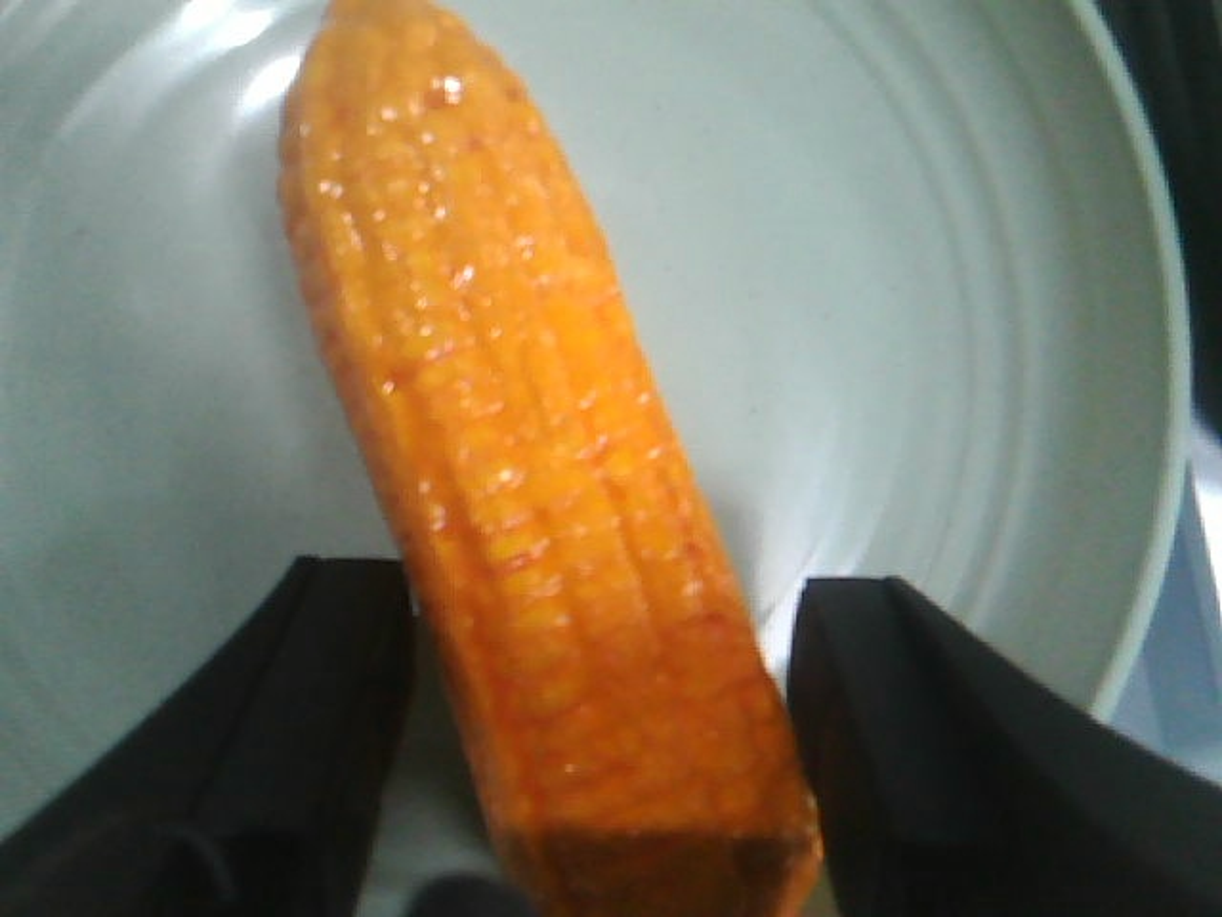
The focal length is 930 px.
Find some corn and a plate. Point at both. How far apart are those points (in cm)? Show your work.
Corn: at (625, 726), depth ≈ 10.6 cm
Plate: at (884, 214), depth ≈ 15.5 cm
Offset in the image plane ≈ 8.1 cm
Depth offset = 15.5 - 10.6 = 4.9 cm
Total distance = √(offset in the image plane² + depth offset²) = √(8.1² + 4.9²) = 9.5 cm
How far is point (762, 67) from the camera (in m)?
0.154
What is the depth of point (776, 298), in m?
0.153
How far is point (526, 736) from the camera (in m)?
0.105
